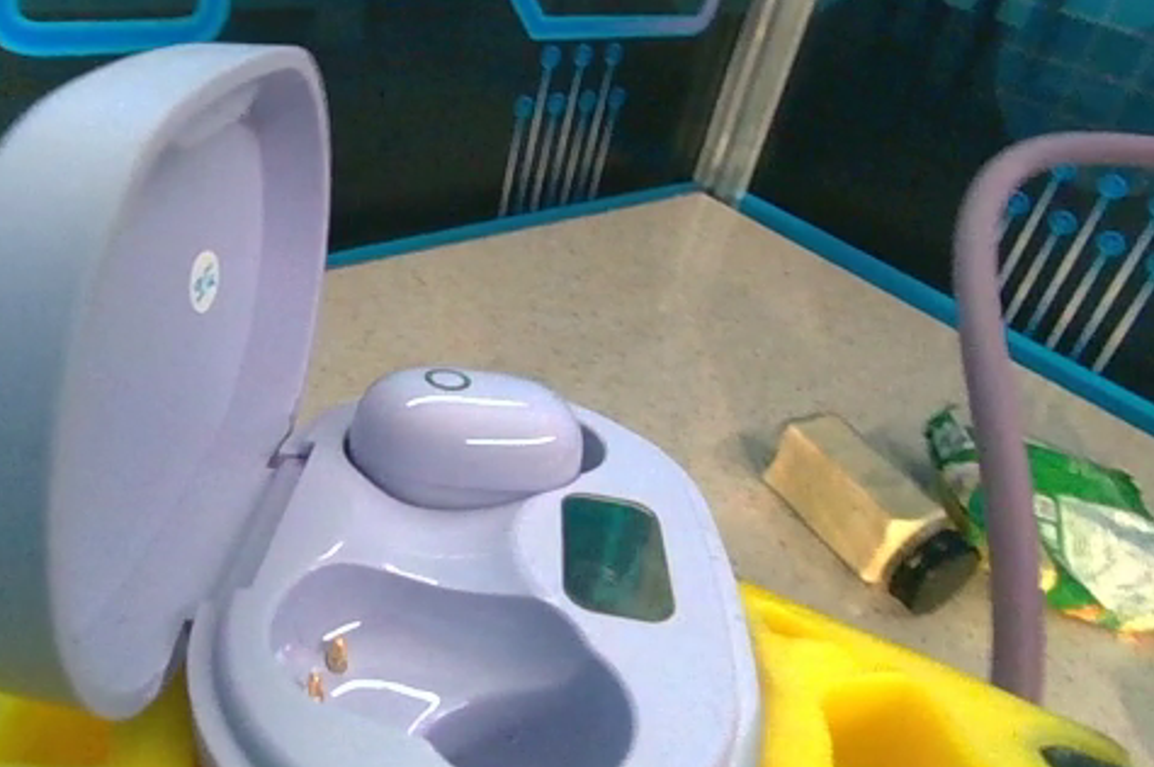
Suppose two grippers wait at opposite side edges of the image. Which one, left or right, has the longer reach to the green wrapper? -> Left.
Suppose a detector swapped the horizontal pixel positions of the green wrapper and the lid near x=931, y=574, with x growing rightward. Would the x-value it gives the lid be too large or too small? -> Too large.
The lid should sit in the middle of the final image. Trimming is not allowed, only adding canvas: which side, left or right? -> Right.
